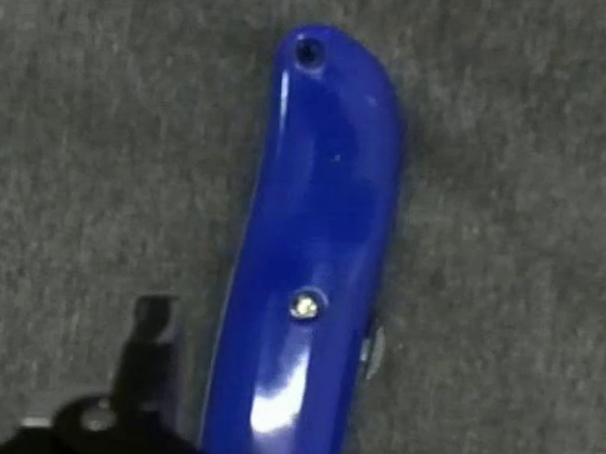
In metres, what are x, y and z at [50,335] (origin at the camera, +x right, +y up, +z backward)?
(-0.058, -0.025, -0.208)

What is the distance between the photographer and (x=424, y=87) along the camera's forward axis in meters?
0.204

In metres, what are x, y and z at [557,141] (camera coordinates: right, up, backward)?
(0.057, 0.019, -0.209)

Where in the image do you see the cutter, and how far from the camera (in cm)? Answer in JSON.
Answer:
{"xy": [311, 242], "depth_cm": 19.5}

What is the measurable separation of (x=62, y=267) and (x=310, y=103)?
68 mm

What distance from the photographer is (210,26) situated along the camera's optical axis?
0.198 metres

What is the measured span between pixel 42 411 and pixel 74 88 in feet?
0.247

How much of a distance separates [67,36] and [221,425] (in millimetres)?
91

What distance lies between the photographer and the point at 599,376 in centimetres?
22.1

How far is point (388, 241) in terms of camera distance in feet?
0.688

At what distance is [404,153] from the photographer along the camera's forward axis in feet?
0.677

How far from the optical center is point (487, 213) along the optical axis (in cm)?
21.1

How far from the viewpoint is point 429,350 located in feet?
0.709

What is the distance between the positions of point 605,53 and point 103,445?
148mm

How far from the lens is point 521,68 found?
20.5cm
